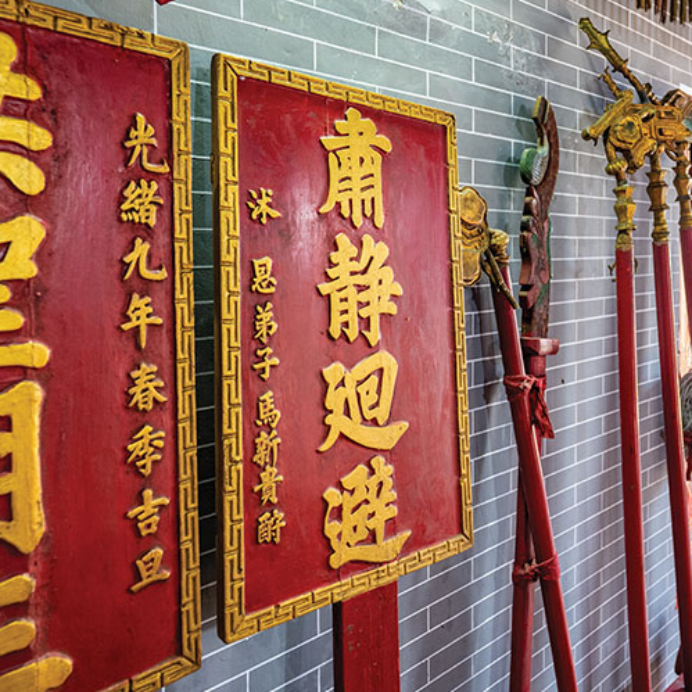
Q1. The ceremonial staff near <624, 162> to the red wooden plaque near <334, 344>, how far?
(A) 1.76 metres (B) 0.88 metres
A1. B

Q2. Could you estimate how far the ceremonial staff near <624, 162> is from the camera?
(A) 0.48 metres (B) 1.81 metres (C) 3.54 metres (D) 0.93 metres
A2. B

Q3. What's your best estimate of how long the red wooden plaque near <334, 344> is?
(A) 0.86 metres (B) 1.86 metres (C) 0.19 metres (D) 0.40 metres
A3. A

